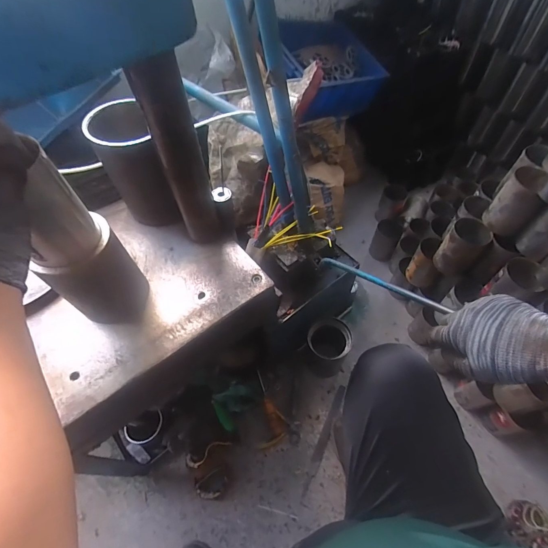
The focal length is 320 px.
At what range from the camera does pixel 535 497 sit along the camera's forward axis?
2.304ft

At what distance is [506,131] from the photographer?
120.1 centimetres

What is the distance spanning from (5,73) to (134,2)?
0.439ft

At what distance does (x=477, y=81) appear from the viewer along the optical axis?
1202mm

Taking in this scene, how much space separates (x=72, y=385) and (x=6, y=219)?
0.28 m

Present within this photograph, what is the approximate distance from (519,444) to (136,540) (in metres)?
1.00

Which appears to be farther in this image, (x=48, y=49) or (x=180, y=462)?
(x=180, y=462)

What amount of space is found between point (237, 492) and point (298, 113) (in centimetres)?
91.7

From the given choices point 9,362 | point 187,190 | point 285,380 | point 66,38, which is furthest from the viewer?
point 285,380

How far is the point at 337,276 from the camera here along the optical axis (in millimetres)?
826

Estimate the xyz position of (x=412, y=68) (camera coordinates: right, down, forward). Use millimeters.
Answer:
(512, -740, 1146)

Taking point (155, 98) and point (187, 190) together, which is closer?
point (155, 98)

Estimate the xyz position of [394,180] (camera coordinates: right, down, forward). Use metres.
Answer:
(0.561, -0.424, 1.424)

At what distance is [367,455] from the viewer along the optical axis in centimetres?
43.4

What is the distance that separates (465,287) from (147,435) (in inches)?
35.25

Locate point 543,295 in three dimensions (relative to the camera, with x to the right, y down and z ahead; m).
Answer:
(0.593, 0.047, 0.628)

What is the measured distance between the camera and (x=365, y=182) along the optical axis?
1.48 meters

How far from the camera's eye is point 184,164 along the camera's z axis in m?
0.54

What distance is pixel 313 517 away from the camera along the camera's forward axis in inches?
28.59

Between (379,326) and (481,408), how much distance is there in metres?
0.36

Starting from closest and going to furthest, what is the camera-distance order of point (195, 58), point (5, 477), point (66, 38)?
point (5, 477) → point (66, 38) → point (195, 58)

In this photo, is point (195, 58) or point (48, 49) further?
point (195, 58)

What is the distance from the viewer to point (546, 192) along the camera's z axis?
600 mm
